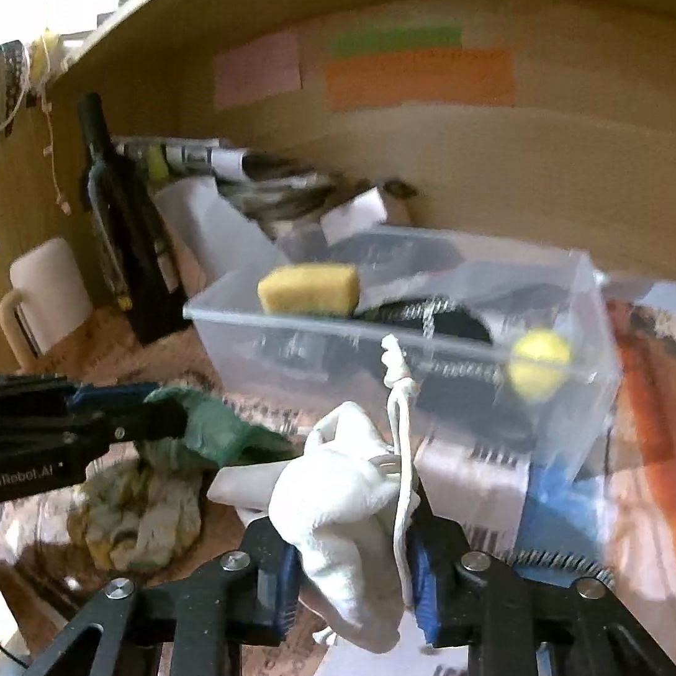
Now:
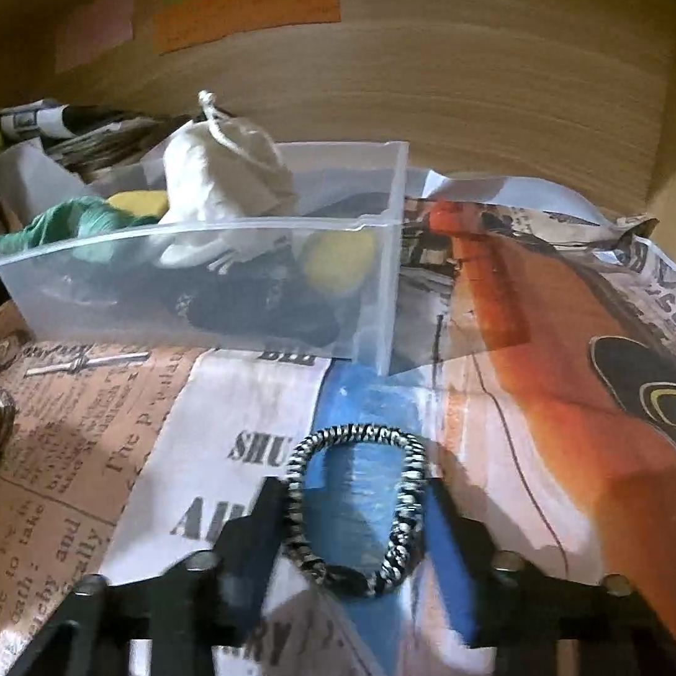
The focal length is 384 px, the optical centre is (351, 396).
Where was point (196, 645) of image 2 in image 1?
on the gripper
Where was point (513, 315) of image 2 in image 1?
[661, 430]
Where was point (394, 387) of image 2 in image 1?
[580, 495]
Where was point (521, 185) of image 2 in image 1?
[666, 290]
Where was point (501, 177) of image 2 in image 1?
[649, 278]
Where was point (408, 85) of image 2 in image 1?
[576, 181]
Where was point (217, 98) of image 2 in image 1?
[391, 164]
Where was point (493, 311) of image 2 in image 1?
[647, 425]
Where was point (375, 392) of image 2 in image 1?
[566, 498]
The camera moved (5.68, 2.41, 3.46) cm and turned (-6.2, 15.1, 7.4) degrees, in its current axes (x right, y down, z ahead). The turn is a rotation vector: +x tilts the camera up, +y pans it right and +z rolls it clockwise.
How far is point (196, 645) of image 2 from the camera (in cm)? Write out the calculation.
In image 1: it moves with the camera, so can't triangulate
Estimated depth ~ 5.2 cm
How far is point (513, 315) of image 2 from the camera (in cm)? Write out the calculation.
In image 1: (661, 430)
Lens distortion: too large to triangulate
Estimated depth ~ 21.1 cm
